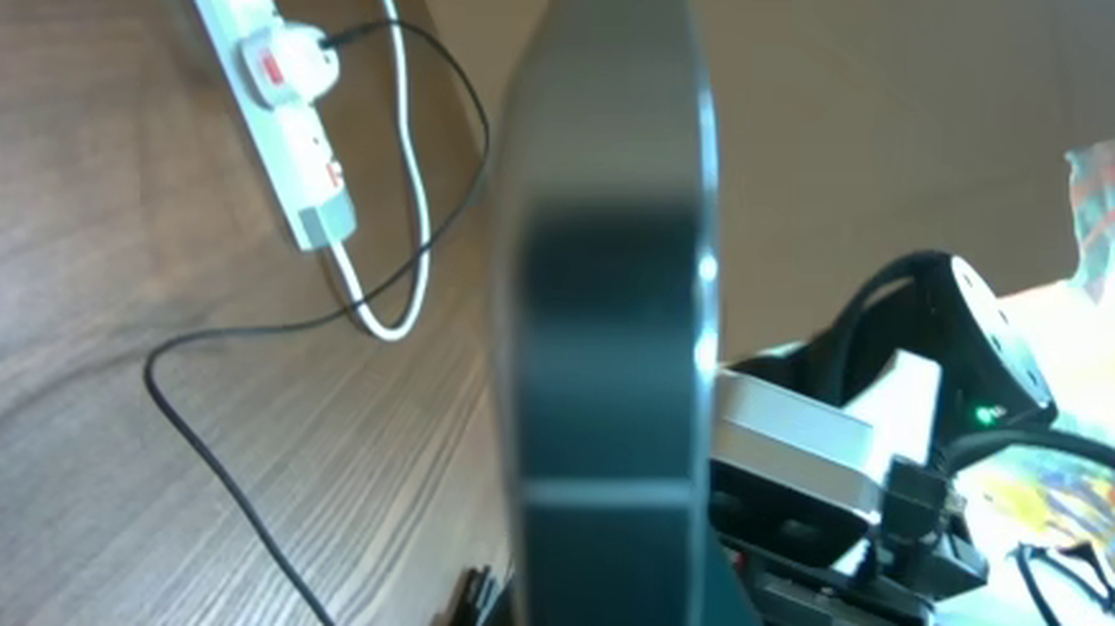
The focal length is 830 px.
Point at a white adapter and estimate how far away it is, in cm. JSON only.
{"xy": [281, 67], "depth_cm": 51.7}
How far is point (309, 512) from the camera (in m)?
0.520
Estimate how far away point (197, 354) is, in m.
0.457
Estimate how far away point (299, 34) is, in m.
0.526
